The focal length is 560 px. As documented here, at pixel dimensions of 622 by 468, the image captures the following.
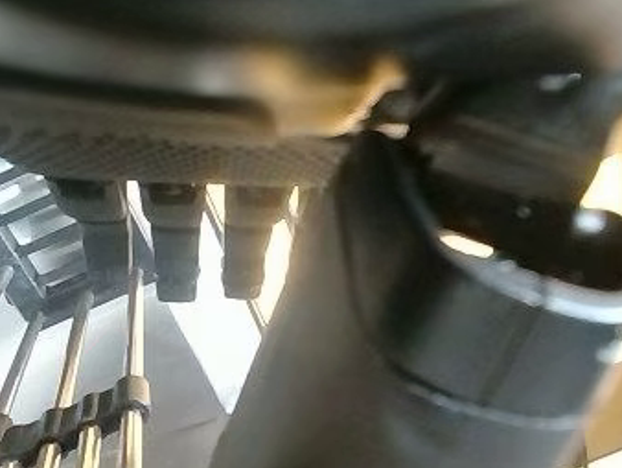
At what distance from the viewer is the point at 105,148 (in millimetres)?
69

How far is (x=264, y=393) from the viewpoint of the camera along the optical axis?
5.8 cm

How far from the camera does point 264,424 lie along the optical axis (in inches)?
2.26

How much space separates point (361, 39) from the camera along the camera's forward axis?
0.179ft

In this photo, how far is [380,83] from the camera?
0.193ft

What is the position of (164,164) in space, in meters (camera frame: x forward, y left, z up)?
(0.074, 0.019, 0.009)

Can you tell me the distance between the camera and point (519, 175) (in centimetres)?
6.0

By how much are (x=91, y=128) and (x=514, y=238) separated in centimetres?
4.7

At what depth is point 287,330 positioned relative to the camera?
5.6cm

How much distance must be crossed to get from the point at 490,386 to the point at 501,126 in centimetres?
2.5

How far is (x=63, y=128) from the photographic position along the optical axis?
0.208ft

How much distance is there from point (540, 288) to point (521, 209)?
1.6cm

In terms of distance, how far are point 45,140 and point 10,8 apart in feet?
0.066

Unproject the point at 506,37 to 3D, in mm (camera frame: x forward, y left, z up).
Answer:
(55, -17, 16)

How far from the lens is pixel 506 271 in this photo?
0.047 m

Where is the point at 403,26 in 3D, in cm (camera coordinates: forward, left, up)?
(5.4, -0.8, 1.7)
